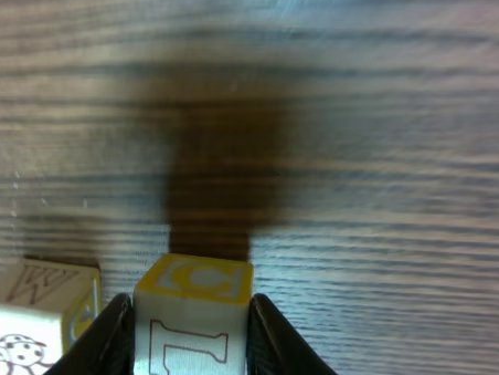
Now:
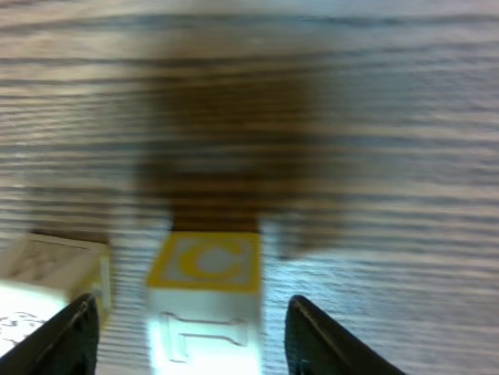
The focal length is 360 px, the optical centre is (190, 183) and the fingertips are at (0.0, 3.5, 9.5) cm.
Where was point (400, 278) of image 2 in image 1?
[367, 297]
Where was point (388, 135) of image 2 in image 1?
[351, 169]
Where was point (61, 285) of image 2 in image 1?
[56, 308]
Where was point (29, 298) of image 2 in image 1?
[25, 320]
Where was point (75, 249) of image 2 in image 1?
[69, 273]
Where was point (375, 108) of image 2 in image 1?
[340, 146]
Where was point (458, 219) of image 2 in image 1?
[413, 244]
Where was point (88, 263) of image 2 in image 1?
[81, 286]
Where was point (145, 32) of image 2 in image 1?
[134, 78]
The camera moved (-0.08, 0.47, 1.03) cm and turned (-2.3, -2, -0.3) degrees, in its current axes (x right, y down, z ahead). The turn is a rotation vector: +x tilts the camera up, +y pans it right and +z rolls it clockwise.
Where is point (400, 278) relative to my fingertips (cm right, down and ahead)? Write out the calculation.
Same point in image 1: (367, 297)
Lens distortion: small
With the camera's turn undone = (367, 297) rotated by (2.3, 2, 0.3) degrees = (380, 284)
Parallax in x = 380 − 400 = -20 px
Pixels from centre = 380 − 190 = 190 px
Depth = (focal length × move right − pixels from centre × move ahead) ÷ parallax = (360 × (-0.08) − 190 × 1.03) ÷ (-20) = (-28.8 − 195.7) ÷ (-20) = -224.5 ÷ (-20) = 11.2 cm
Right of the camera = (x − centre x) × depth ÷ focal length = (400 − 190) × 11.2 ÷ 360 = 6.5 cm
Down from the camera = (y − centre y) × depth ÷ focal length = (278 − 183) × 11.2 ÷ 360 = 3.0 cm
From the fingertips = (right, down, depth) − fingertips = (6.5, 3.0, 11.2) − (0.0, 3.5, 9.5) = (6.5, -0.5, 1.7) cm
Between the fingers? no
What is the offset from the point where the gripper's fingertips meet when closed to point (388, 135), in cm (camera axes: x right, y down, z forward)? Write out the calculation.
Same point in image 1: (351, 169)
Lens distortion: small
With the camera's turn undone = (351, 169) rotated by (2.3, 2, 0.3) degrees = (367, 155)
Parallax in x = 367 − 388 = -21 px
Pixels from centre = 367 − 190 = 177 px
Depth = (focal length × move right − pixels from centre × move ahead) ÷ parallax = (360 × (-0.08) − 177 × 1.03) ÷ (-21) = (-28.8 − 182.31) ÷ (-21) = -211.11 ÷ (-21) = 10.1 cm
Right of the camera = (x − centre x) × depth ÷ focal length = (388 − 190) × 10.1 ÷ 360 = 5.6 cm
Down from the camera = (y − centre y) × depth ÷ focal length = (135 − 183) × 10.1 ÷ 360 = -1.3 cm
From the fingertips = (right, down, depth) − fingertips = (5.6, -1.3, 10.1) − (0.0, 3.5, 9.5) = (5.6, -4.8, 0.6) cm
Between the fingers? no
